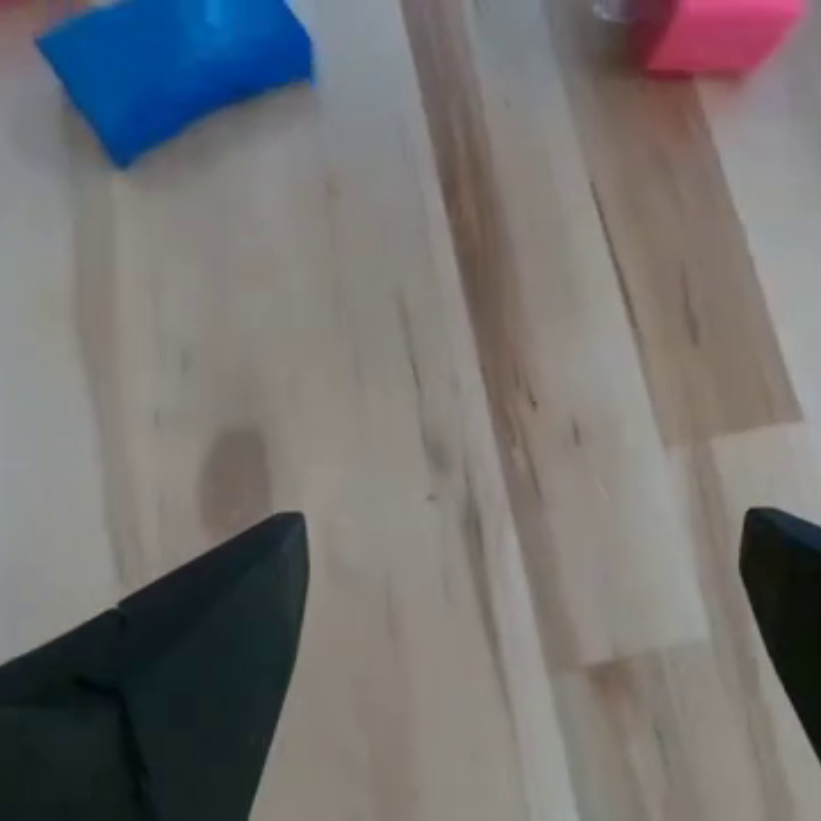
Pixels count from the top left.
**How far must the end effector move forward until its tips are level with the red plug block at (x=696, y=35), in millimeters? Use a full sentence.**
Moving straight along its axis, the tool tip reaches the level of the red plug block at (x=696, y=35) after 143 mm.

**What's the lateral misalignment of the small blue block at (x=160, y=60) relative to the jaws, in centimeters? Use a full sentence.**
Lining my fingers up with the small blue block at (x=160, y=60) takes a sideways move of 9.1 cm left.

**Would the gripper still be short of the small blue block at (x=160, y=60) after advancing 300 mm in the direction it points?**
no

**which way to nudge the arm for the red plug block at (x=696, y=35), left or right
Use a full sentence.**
With the gripper as reference, the red plug block at (x=696, y=35) sits to the right.

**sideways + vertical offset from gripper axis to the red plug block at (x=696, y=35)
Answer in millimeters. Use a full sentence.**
The in-plane displacement from the gripper axis to the red plug block at (x=696, y=35) amounts to 55 mm right and 84 mm up.

